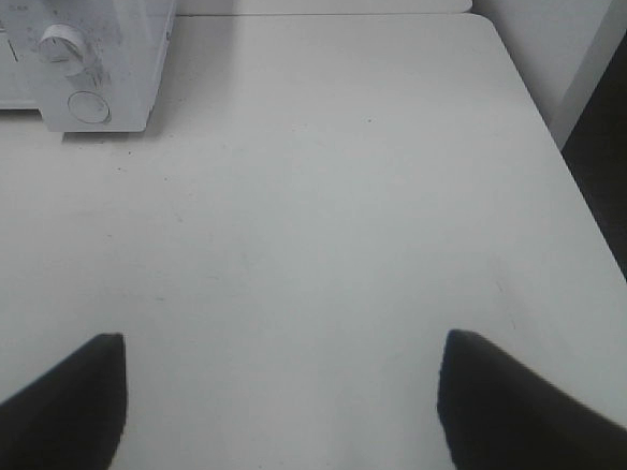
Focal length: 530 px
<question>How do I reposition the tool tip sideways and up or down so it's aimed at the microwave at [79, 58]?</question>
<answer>156 millimeters to the left and 48 millimeters up should do it.</answer>
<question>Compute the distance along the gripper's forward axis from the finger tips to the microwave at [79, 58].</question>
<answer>Around 358 millimeters forward.</answer>
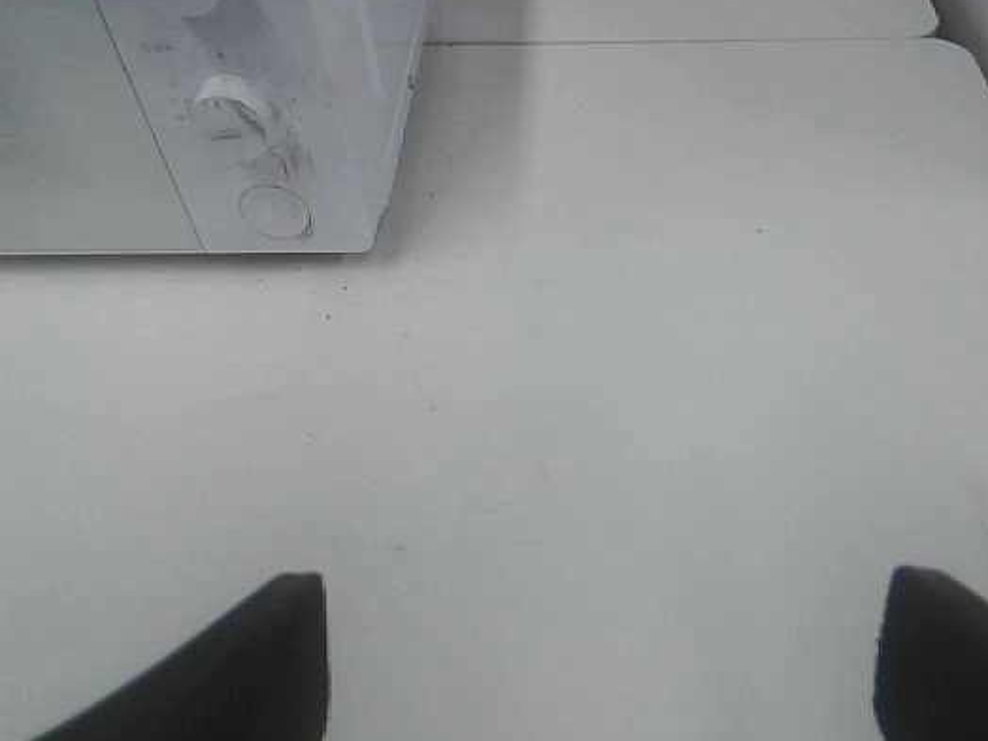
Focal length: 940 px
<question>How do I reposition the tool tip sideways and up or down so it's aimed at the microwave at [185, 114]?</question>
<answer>193 millimeters to the left and 35 millimeters up should do it.</answer>
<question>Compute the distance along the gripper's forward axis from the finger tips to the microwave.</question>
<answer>Around 377 millimeters forward.</answer>
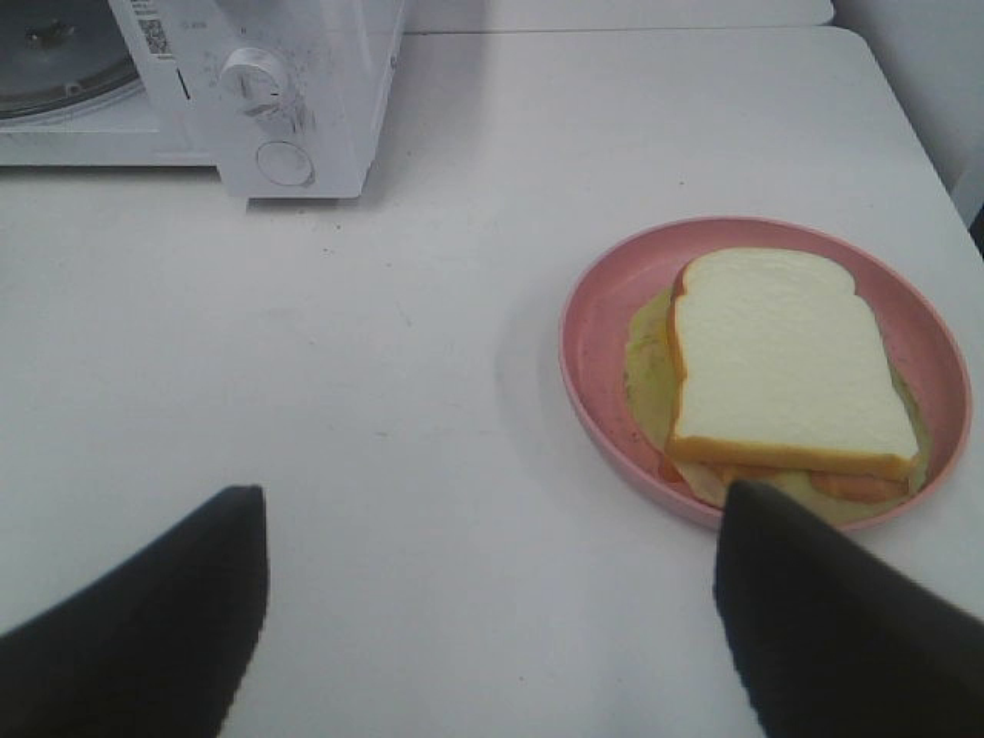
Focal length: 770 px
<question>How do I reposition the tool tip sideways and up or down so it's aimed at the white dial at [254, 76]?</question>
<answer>127 millimeters to the left and 56 millimeters up should do it.</answer>
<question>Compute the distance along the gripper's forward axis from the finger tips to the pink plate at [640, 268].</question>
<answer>Around 356 millimeters forward.</answer>
